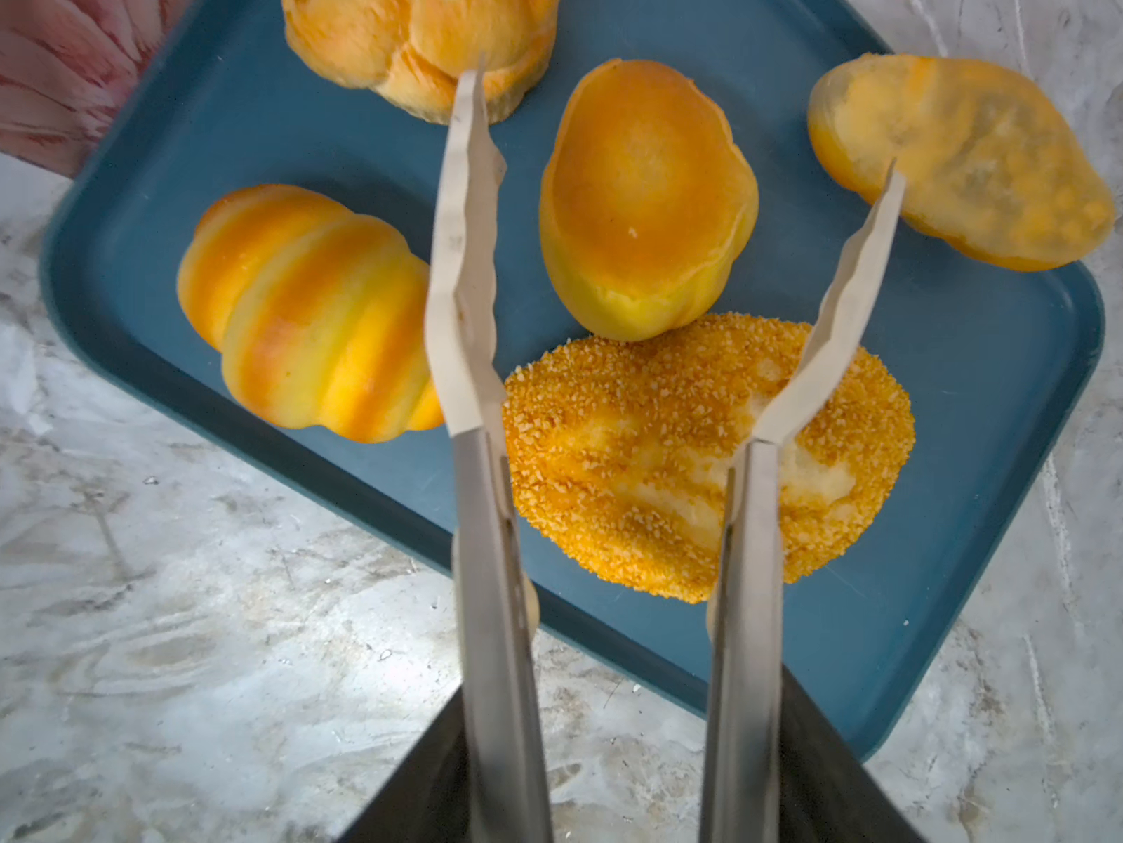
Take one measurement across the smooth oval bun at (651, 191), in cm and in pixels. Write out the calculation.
Real size ≈ 8.8 cm
Edges: (602, 336), (690, 79)
Size in the image = √((690 − 602)² + (336 − 79)²) = 272 px
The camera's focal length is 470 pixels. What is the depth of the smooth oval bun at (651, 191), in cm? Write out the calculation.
Distance from the camera = focal length × real size ÷ size in the image = 470 × 8.8 ÷ 272 = 15.2 cm
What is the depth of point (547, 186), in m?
0.142
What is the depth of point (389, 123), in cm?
17.2
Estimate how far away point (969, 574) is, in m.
0.238
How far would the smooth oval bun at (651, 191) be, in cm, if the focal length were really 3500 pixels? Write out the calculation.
Distance from the camera = focal length × real size ÷ size in the image = 3500 × 8.8 ÷ 272 = 113.2 cm
